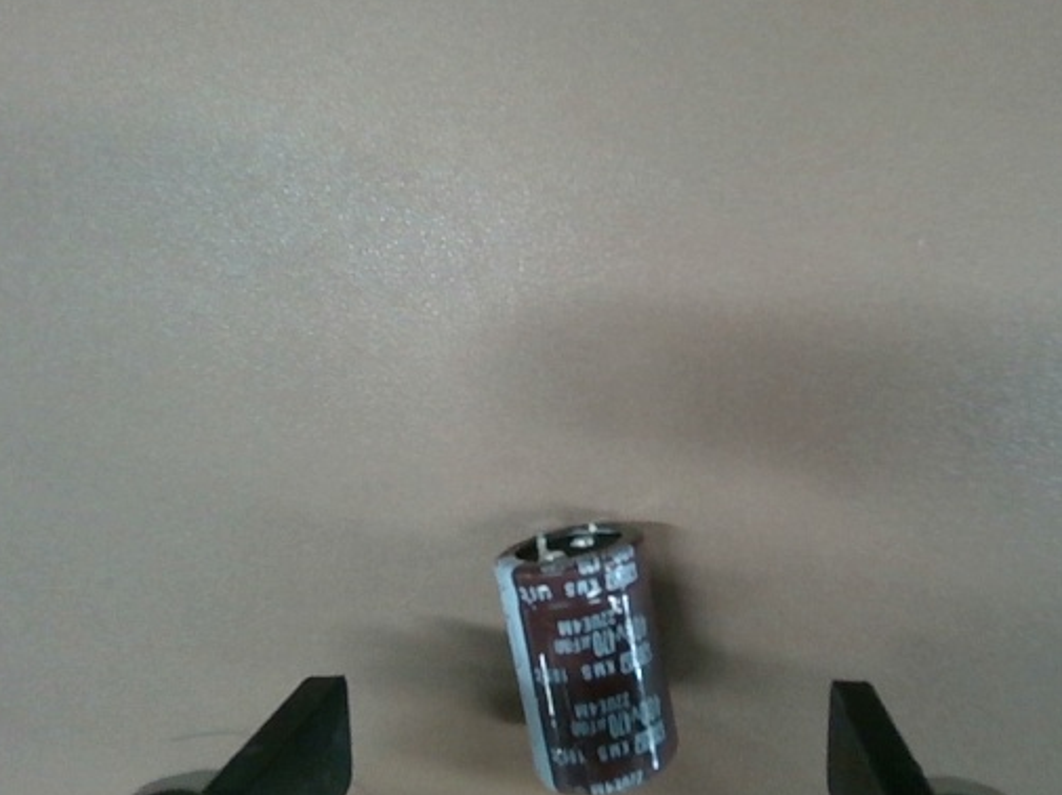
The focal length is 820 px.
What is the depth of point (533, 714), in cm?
15.8
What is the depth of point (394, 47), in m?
0.165
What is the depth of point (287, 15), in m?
0.165
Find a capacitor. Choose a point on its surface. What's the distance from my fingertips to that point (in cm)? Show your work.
Where the fingertips would meet: pixel (588, 725), depth ≈ 16.4 cm
Capacitor: pixel (575, 585), depth ≈ 15.0 cm
Ahead = object depth - fingertip depth = 15.0 - 16.4 = -1.4 cm
Right of the fingertips ≈ -0.2 cm
Down from the fingertips ≈ -3.1 cm
Total distance = sqrt(ahead^2 + right^2 + down^2) = sqrt((-1.4)^2 + (-0.2)^2 + (-3.1)^2) = 3.4 cm
